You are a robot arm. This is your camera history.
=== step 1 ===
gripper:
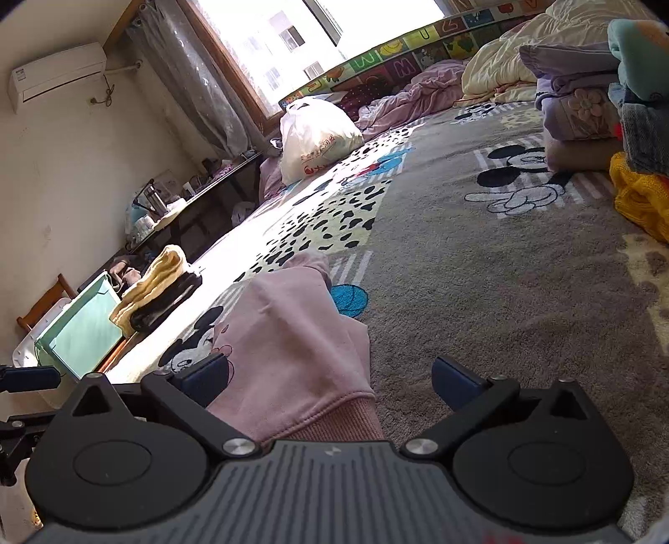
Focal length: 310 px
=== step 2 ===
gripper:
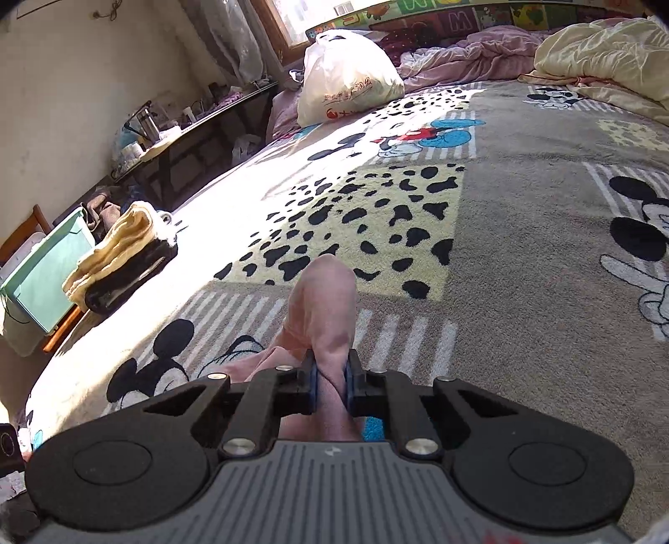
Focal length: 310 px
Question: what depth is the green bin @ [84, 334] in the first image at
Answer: 106.3 centimeters.

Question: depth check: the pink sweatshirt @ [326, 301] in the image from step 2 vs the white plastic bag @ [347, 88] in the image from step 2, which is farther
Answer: The white plastic bag.

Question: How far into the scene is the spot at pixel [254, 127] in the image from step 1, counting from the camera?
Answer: 189.4 centimeters.

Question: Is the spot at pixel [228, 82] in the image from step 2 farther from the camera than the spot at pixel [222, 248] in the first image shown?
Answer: Yes.

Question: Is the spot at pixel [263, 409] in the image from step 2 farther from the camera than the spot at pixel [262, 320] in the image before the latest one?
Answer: No.

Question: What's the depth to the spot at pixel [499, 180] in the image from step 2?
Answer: 32.9 centimeters.

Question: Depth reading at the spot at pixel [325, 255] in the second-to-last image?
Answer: 46.0 centimeters.

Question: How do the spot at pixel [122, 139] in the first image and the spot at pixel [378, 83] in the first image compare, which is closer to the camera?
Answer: The spot at pixel [378, 83] in the first image.

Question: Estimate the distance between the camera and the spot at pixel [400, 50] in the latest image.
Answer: 96.6 centimeters.

